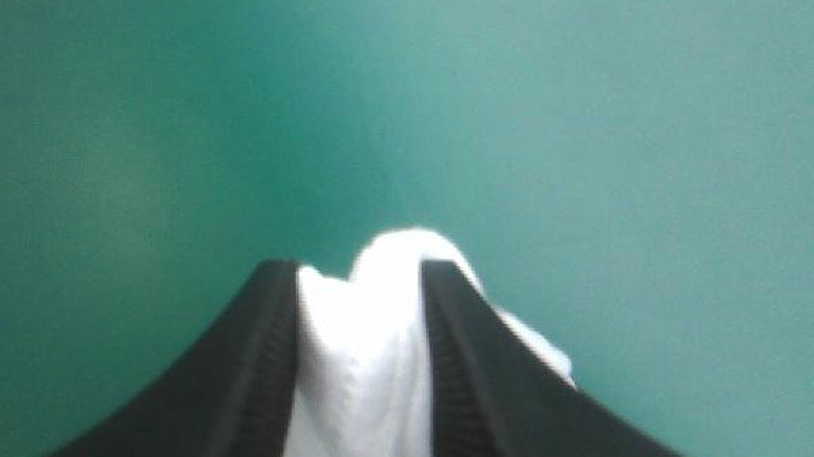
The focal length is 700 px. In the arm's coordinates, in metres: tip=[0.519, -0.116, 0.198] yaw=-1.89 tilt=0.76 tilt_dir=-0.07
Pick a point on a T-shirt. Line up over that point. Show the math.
T-shirt: at (363, 388)
Where the gripper would land: (364, 310)
Error right in the image: about -0.001 m
Error up in the image: about -0.012 m
Image right, in the arm's axes = (cos(yaw), sin(yaw)) = (cos(-1.89), sin(-1.89)) = (-0.314, -0.949)
Image up, in the arm's axes = (-sin(yaw), cos(yaw)) = (0.949, -0.314)
Move = error right * image right + error up * image up = -0.001 * (-0.314, -0.949) + (-0.012) * (0.949, -0.314) = (-0.011, 0.005) m
Goal = tip + move = (0.519, -0.116) + (-0.011, 0.005) = (0.508, -0.111) m
Length of the move = sqrt((-0.011)^2 + 0.005^2) = 0.012 m
Lined up to begin with (within 0.02 m)? 0.012 < 0.02, so yes
